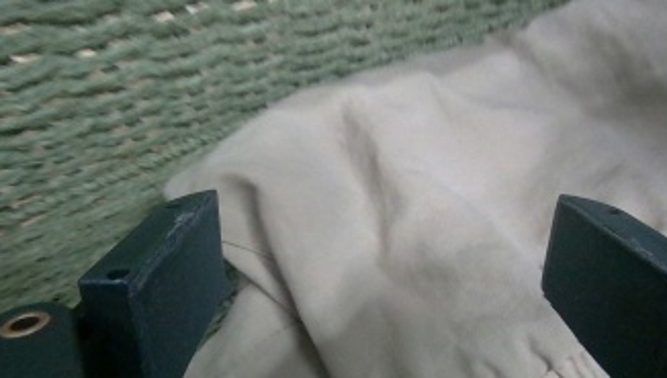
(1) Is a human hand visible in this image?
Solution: No, none is visible.
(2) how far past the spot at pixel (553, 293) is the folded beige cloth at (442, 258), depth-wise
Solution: 44 mm.
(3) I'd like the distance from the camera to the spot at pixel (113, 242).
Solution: 166 mm.
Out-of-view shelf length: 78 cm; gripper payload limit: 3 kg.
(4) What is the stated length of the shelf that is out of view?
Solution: 78 cm
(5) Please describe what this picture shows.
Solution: A rumpled beige cloth lies on a green woven surface, with the two dark jaws of a gripper visible on either side.
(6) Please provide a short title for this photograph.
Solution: Pale fabric between gripper jaws
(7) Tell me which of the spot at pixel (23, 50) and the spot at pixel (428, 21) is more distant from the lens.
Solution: The spot at pixel (428, 21).
